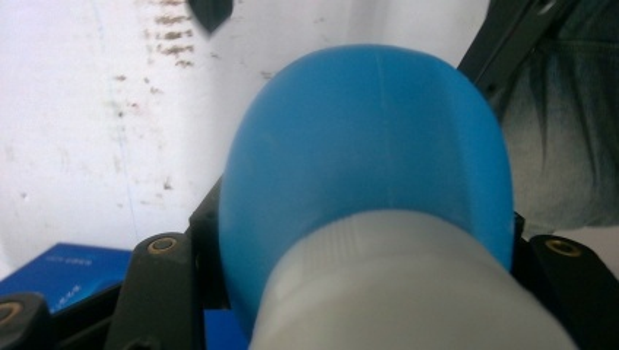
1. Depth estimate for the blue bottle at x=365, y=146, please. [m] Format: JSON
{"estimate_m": 0.08}
